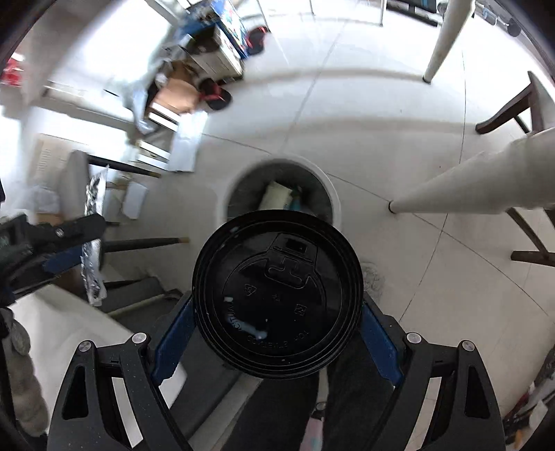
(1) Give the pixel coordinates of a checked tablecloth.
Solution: Checked tablecloth not found.
(2) How much greater is the camera distance to pixel (343, 91) than to the trash bin located at (333, 198) (meters)? Round it.
Solution: 0.25
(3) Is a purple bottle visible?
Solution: No.
(4) camera to the black plastic cup lid distance pls
[meters] Round it.
Solution: 0.10
